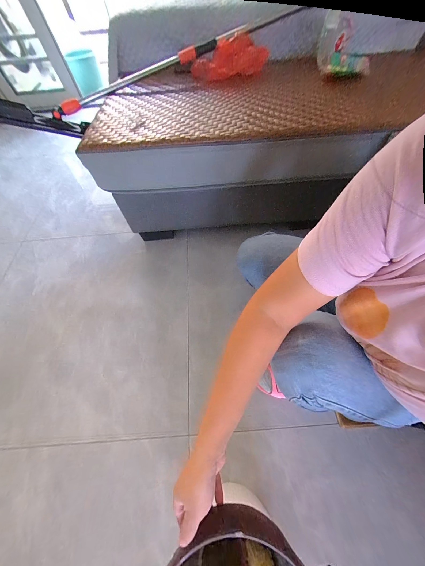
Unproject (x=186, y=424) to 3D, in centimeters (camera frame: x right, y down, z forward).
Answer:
(-7.5, 40.9, 57.3)

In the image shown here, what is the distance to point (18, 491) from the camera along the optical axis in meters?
0.526

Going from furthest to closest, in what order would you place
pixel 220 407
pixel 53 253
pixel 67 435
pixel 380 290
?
1. pixel 53 253
2. pixel 67 435
3. pixel 220 407
4. pixel 380 290

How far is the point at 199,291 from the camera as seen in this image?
813 mm

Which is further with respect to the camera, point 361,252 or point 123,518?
point 123,518

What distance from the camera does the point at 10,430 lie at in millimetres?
591

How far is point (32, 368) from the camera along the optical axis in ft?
2.206

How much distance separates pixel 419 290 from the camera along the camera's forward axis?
0.179 metres

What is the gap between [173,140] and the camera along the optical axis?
55.7 cm

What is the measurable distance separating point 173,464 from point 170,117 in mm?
1021

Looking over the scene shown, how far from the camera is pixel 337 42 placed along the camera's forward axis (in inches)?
29.10

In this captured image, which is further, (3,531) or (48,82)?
(48,82)

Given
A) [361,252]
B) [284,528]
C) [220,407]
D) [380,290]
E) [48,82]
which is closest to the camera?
[361,252]

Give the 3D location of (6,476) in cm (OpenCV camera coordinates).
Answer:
(-56.4, 53.0, 54.3)

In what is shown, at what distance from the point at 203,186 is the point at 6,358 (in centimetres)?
89.6

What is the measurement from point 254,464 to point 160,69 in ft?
4.387

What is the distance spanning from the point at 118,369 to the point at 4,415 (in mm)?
354

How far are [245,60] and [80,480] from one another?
148.7 cm

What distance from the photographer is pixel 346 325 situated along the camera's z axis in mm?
276

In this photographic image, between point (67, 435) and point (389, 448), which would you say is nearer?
point (389, 448)

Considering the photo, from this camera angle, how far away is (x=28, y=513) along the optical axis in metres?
0.503

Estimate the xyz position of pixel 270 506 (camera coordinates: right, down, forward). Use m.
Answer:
(0.142, 0.546, 0.484)

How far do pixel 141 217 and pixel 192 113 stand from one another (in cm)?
38.6
